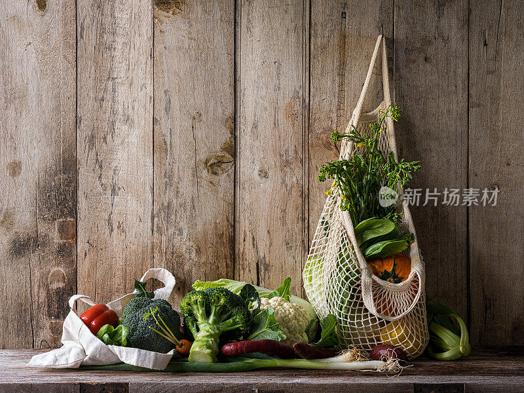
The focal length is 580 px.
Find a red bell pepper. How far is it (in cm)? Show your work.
Location: (99, 318)
Edge pixels: (80, 318), (118, 316)
Size in the image = √((118 - 80)² + (318 - 316)²) = 38 px
True size ≈ 8.3 cm
Distance = focal length · true size / size in the image = 580 · 8.3 / 38 = 126.7 cm
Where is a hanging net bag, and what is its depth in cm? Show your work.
Location: (350, 266)
Edge pixels: (371, 348), (379, 36)
Size in the image = √((379 - 371)² + (348 - 36)²) = 312 px
True size ≈ 67.9 cm
Distance = focal length · true size / size in the image = 580 · 67.9 / 312 = 126.2 cm
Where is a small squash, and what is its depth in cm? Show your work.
Location: (392, 268)
Edge pixels: (370, 267), (411, 268)
Size in the image = √((411 - 370)² + (268 - 267)²) = 41 px
True size ≈ 8.9 cm
Distance = focal length · true size / size in the image = 580 · 8.9 / 41 = 125.9 cm
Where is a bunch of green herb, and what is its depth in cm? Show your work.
Location: (367, 171)
Edge pixels: (353, 224), (388, 106)
Size in the image = √((388 - 353)² + (224 - 106)²) = 123 px
True size ≈ 28.0 cm
Distance = focal length · true size / size in the image = 580 · 28.0 / 123 = 132.0 cm
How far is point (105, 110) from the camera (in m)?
1.460
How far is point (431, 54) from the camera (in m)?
1.461
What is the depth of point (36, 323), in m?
1.458
